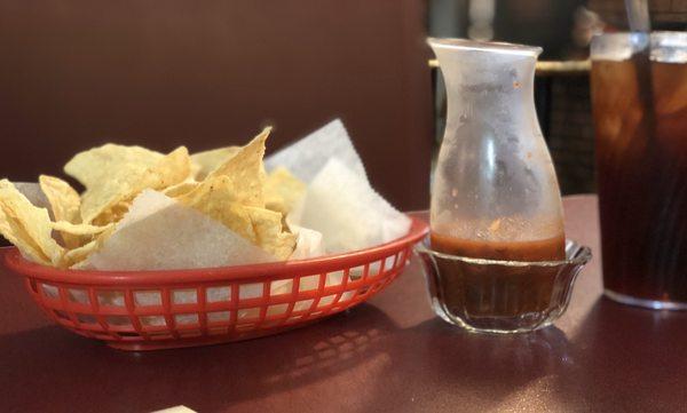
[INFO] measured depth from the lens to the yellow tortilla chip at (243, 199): 0.718 m
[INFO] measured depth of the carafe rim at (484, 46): 0.708 m
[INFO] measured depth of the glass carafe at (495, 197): 0.720 m
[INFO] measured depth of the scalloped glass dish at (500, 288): 0.714 m
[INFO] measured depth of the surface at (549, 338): 0.714 m
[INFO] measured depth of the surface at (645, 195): 0.760 m
